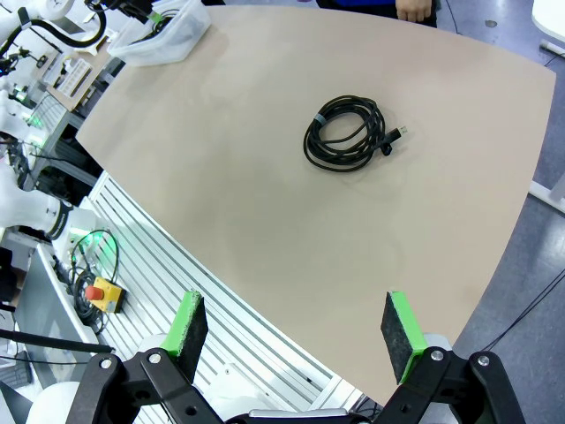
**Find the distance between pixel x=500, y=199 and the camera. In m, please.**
0.365 m

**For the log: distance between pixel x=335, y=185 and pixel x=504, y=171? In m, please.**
0.256 m

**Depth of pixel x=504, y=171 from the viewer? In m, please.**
0.372 m

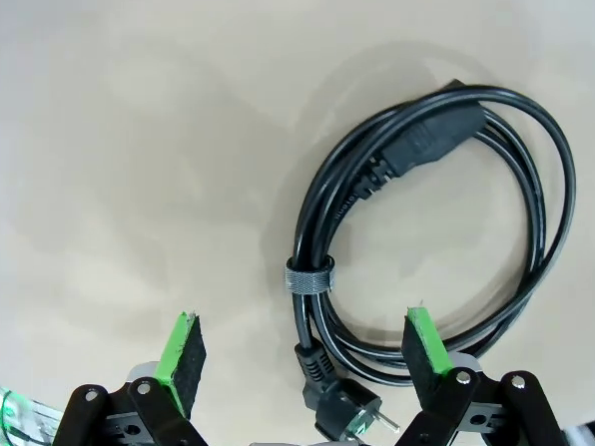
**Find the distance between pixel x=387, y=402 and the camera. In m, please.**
0.210 m

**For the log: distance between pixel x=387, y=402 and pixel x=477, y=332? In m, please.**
0.076 m

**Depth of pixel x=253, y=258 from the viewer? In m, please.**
0.164 m

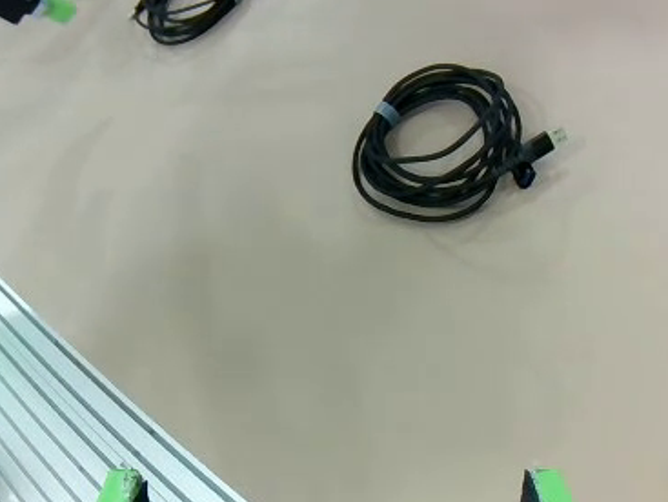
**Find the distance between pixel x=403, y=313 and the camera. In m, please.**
0.460 m

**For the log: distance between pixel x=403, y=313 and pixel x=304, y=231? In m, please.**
0.111 m

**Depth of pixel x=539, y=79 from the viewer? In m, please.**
0.499 m

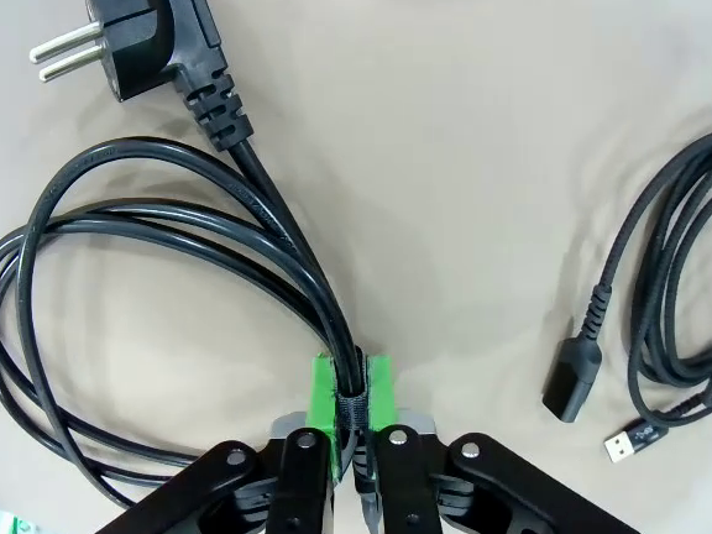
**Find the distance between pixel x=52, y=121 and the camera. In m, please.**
0.117 m

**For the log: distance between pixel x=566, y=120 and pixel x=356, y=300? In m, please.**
0.092 m

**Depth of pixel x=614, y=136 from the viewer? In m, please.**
0.132 m

